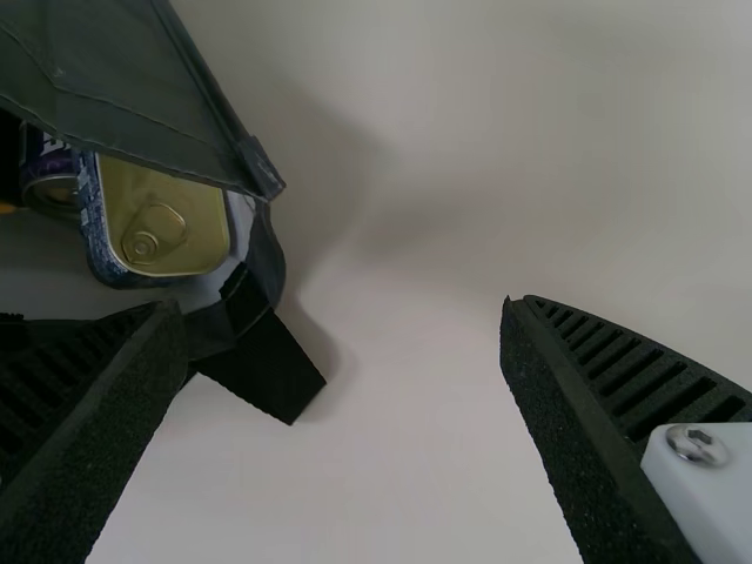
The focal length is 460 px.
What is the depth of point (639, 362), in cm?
8.2
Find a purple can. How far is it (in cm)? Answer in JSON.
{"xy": [45, 158], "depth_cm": 22.9}
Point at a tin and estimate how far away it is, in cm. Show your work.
Position in the image: (155, 229)
Edge pixels: (82, 221), (226, 212)
Size in pixels = sqrt((226 - 82)^2 + (221 - 212)^2) = 144 px
Real size ≈ 6.6 cm
Distance from the camera = focal length * real size / size in pixels = 460 * 6.6 / 144 = 21.1 cm
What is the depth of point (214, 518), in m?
0.22
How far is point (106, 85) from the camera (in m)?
0.15
